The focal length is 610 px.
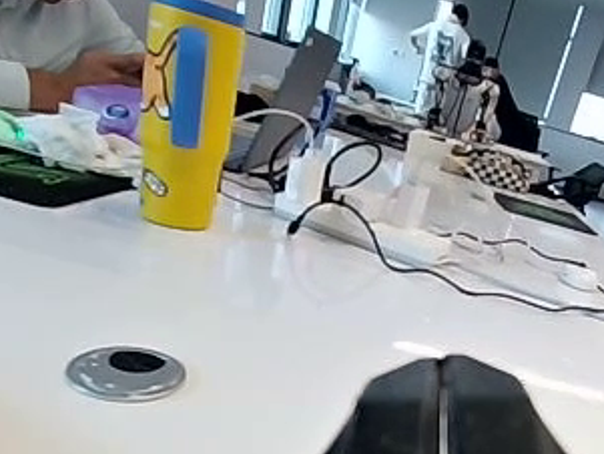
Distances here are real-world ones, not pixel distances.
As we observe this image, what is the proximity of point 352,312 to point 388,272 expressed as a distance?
0.163 meters

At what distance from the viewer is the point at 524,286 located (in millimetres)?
747

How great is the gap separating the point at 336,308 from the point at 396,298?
0.088m

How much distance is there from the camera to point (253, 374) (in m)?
0.382

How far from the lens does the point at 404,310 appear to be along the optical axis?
562 millimetres

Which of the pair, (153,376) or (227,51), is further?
(227,51)

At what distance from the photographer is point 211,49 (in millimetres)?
619

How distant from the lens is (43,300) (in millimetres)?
436

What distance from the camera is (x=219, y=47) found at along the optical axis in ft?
2.048

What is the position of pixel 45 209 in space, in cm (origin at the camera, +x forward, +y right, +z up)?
(63.5, -23.0, 0.9)

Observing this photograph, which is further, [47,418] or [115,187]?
[115,187]

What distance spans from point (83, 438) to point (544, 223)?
1.221 m

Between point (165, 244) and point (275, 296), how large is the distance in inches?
5.24

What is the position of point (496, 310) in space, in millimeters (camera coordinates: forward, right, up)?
(625, 206, -85)

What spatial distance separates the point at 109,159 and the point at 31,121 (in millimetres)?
87

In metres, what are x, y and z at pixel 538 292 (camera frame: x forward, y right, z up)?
(0.739, 0.299, -0.077)

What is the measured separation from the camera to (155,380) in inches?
13.64

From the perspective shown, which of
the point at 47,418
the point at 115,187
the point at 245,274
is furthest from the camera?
the point at 115,187

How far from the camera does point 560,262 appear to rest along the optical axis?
0.965m

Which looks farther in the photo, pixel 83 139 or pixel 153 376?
pixel 83 139

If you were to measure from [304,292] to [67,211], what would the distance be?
24.2 centimetres

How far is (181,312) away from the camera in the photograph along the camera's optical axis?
45.9 centimetres

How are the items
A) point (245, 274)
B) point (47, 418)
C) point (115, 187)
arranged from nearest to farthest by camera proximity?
1. point (47, 418)
2. point (245, 274)
3. point (115, 187)
